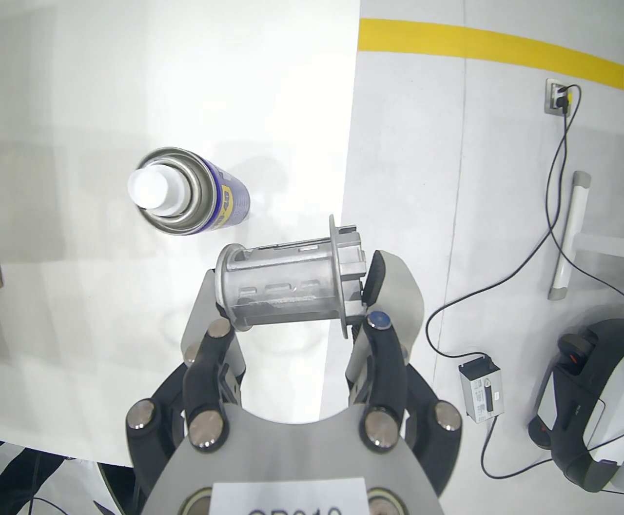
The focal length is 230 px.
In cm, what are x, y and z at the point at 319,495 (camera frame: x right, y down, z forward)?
(0.3, 5.5, 5.4)

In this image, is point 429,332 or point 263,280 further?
point 429,332

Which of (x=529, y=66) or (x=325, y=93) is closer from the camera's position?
(x=325, y=93)

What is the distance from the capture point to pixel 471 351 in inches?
34.38

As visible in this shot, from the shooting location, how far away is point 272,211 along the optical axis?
0.706 ft

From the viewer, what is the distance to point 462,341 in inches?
33.99

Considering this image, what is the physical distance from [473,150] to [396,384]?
36.62 inches

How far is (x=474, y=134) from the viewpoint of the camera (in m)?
0.727

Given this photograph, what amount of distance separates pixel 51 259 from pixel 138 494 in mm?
776

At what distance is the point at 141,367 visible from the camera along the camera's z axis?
0.254m

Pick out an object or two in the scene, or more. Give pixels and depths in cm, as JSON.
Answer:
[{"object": "spray can", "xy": [195, 192], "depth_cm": 11.7}]

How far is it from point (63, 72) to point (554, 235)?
4.173 ft

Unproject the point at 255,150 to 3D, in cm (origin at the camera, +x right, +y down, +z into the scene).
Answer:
(-4.4, -9.3, 20.2)

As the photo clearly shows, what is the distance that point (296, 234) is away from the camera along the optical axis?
220mm

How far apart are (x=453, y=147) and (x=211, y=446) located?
932 mm

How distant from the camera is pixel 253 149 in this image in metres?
0.201

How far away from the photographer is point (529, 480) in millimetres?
1037

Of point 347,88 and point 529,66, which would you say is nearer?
point 347,88
